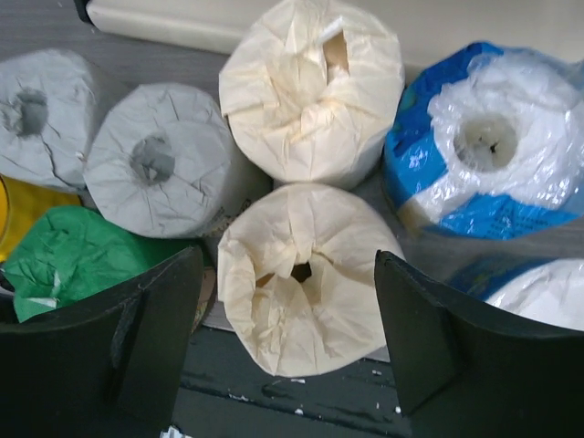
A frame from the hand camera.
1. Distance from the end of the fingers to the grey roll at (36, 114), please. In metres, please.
0.231 metres
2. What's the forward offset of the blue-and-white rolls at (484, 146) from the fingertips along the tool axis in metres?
0.083 metres
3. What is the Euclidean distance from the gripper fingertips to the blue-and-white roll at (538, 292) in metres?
0.129 metres
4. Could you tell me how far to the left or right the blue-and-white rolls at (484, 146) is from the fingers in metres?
Right 0.113 metres
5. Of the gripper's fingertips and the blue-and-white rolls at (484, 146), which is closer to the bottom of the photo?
The gripper's fingertips
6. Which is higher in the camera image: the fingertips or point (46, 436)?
The fingertips
